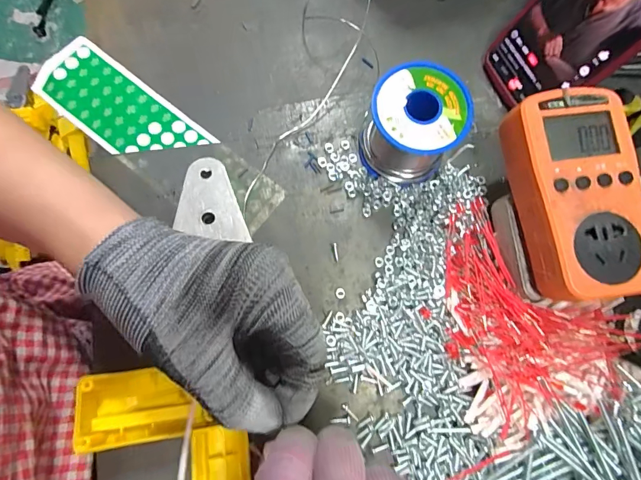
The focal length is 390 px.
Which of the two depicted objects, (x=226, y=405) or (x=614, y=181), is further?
(x=614, y=181)

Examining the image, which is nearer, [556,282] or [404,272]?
[556,282]

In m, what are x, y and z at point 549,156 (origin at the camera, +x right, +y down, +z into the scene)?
(0.138, -0.050, 0.232)

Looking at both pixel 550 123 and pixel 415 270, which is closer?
pixel 550 123

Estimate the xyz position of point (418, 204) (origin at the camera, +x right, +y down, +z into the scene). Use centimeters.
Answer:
(7.5, -2.7, 29.6)

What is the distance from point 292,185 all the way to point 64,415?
0.226 m

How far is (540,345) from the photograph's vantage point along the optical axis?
0.842 ft

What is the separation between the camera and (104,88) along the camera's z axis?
0.315 meters

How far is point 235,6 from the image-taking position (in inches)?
13.40

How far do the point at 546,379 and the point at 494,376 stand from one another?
3.1cm

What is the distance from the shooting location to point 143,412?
9.95 inches

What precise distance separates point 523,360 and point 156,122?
32.5cm

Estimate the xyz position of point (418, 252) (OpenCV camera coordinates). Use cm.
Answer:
(7.4, 0.9, 29.0)

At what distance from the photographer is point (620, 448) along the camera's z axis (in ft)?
0.821

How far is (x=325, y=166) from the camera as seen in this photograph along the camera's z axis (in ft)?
1.006

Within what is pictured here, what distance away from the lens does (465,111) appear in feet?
0.842

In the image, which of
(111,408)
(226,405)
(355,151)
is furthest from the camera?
(355,151)

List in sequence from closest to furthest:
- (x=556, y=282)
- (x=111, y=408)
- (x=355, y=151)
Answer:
(x=556, y=282) < (x=111, y=408) < (x=355, y=151)

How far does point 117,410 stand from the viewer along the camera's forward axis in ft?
0.834

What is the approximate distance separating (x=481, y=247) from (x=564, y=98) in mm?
109

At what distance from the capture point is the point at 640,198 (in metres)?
0.232

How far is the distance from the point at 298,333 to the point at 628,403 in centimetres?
23.7

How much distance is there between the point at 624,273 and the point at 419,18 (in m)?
0.267
